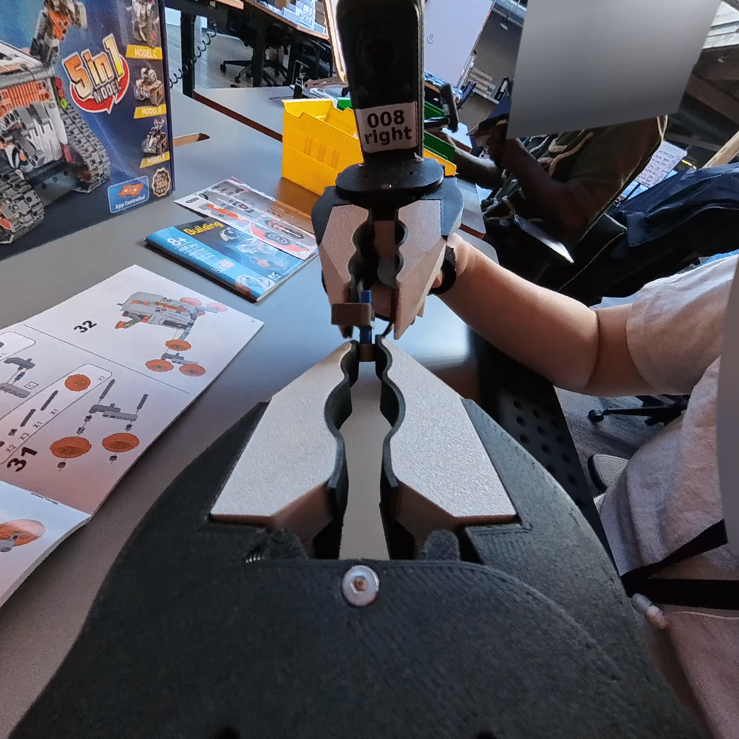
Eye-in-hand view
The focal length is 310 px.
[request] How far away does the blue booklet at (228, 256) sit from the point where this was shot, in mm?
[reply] about 330 mm
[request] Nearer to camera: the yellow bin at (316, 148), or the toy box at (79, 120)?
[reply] the toy box
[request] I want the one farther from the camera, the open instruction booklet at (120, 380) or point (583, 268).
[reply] point (583, 268)
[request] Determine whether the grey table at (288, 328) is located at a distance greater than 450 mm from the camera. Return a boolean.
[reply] false
